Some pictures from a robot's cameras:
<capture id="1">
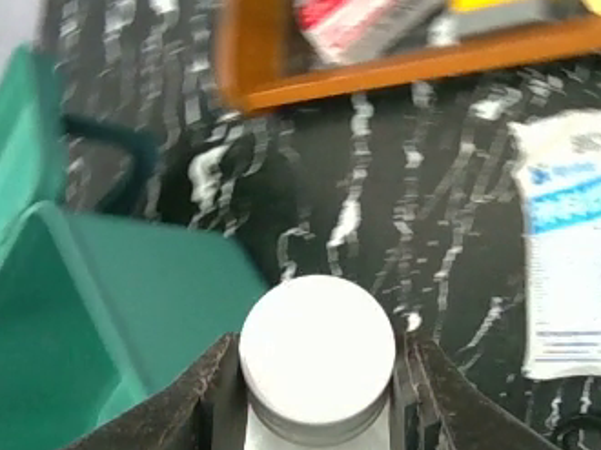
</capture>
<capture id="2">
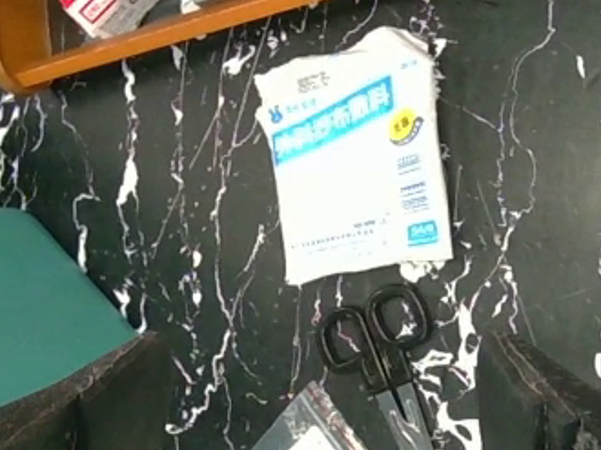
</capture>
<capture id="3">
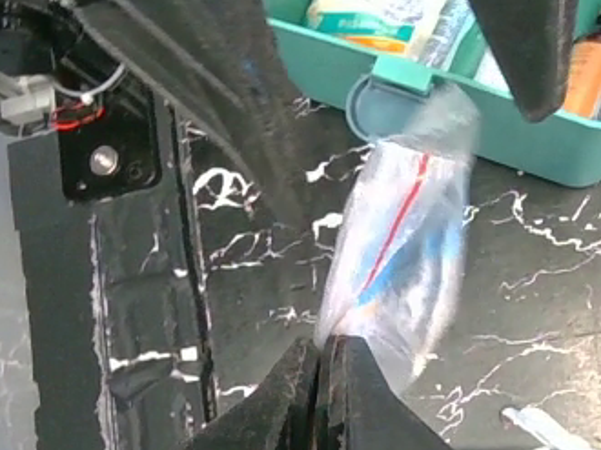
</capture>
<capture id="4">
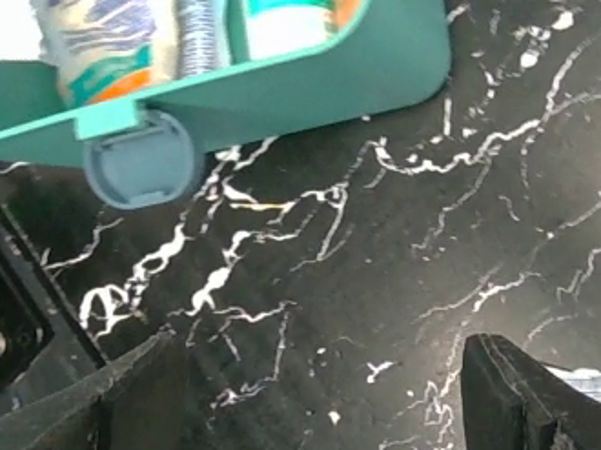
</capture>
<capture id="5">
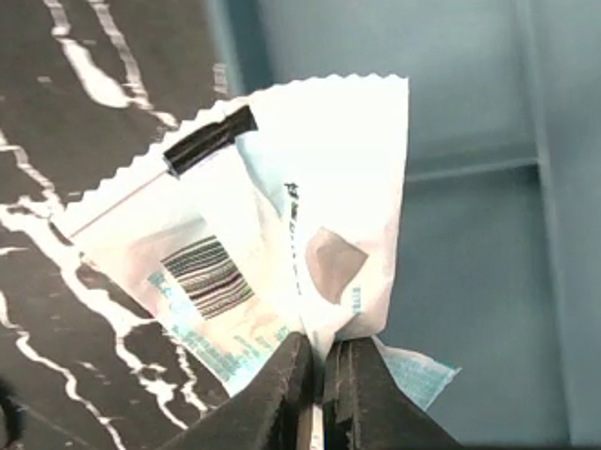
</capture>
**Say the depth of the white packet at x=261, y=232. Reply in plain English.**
From where the picture was taken, the white packet at x=261, y=232 is about 146 mm away.

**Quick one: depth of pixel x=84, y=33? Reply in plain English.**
Pixel x=84, y=33 has a depth from the camera of 232 mm.

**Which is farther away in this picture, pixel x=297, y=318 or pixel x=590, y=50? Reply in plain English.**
In terms of distance to the camera, between pixel x=297, y=318 and pixel x=590, y=50 the larger belongs to pixel x=590, y=50.

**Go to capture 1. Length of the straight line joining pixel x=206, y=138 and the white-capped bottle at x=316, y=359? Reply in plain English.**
The direct distance between pixel x=206, y=138 and the white-capped bottle at x=316, y=359 works out to 362 mm.

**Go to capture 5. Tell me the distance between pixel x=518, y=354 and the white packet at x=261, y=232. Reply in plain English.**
The white packet at x=261, y=232 lies at a distance from pixel x=518, y=354 of about 111 mm.

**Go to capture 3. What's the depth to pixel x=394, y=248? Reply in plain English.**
Measured from the camera, pixel x=394, y=248 is 141 mm away.

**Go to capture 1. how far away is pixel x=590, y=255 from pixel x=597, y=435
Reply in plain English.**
The Euclidean distance from pixel x=597, y=435 to pixel x=590, y=255 measures 76 mm.

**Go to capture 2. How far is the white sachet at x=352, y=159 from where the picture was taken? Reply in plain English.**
The distance between the lens and the white sachet at x=352, y=159 is 344 mm.

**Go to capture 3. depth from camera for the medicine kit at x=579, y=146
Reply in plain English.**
The medicine kit at x=579, y=146 sits 327 mm from the camera.

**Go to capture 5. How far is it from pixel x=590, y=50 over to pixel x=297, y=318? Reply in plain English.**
The segment joining pixel x=590, y=50 and pixel x=297, y=318 has a length of 109 mm.

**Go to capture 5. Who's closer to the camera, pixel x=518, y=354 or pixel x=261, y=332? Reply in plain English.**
Between pixel x=261, y=332 and pixel x=518, y=354, the nearer to the camera turns out to be pixel x=261, y=332.

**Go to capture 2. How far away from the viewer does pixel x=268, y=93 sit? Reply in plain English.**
The picture puts pixel x=268, y=93 at a depth of 370 mm.

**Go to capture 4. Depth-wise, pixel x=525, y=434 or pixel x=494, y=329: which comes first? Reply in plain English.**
Between pixel x=525, y=434 and pixel x=494, y=329, the lens is nearest to pixel x=525, y=434.

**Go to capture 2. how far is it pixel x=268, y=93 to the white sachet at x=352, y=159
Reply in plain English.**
The vector from pixel x=268, y=93 to the white sachet at x=352, y=159 has a length of 60 mm.

